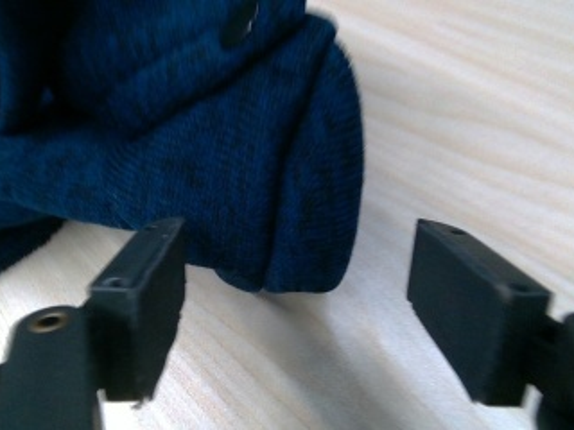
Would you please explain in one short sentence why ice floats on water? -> Ice floats because it is less dense than liquid water.
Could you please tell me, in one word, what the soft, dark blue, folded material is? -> Fabric
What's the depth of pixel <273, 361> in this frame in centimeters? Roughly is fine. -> Seen from the camera, pixel <273, 361> lies at a depth of 13 cm.
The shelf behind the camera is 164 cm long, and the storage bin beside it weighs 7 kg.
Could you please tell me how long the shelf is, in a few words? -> 164 cm long
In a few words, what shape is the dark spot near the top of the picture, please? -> Roughly round
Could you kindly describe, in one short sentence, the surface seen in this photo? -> It is a pale surface with a wood-grain look.
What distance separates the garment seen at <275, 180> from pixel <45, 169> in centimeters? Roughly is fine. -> The distance of the garment seen at <275, 180> from pixel <45, 169> is about 8 cm.
